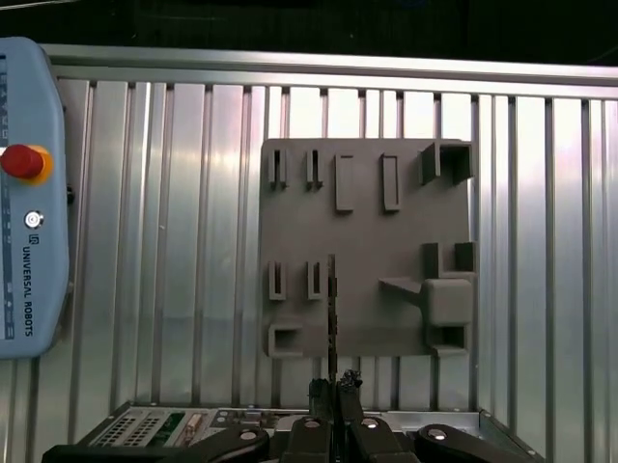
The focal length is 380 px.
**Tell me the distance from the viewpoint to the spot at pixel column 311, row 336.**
0.377 metres

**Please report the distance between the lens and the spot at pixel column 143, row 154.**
0.386 metres

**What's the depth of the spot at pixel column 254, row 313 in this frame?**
0.380 metres

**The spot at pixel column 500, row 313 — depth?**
0.387 metres

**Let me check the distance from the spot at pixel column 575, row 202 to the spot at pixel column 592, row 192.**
0.022 metres

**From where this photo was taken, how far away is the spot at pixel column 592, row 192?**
0.395 metres

